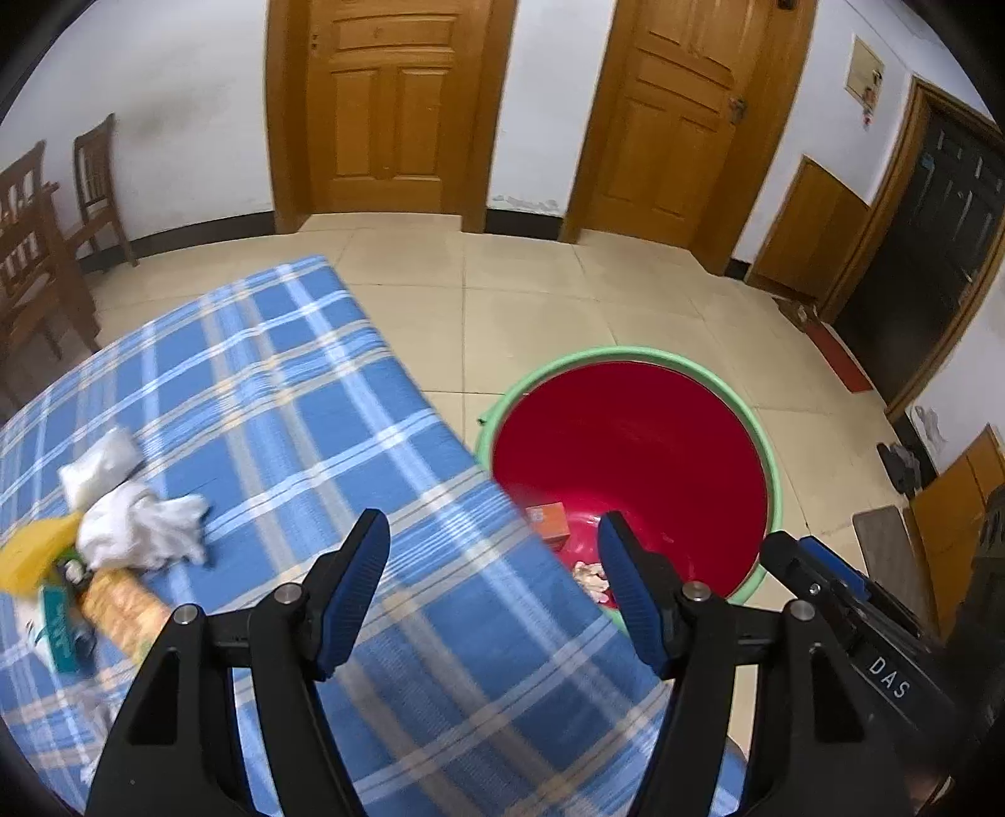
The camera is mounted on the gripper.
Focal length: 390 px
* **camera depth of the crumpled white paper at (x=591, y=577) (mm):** 407
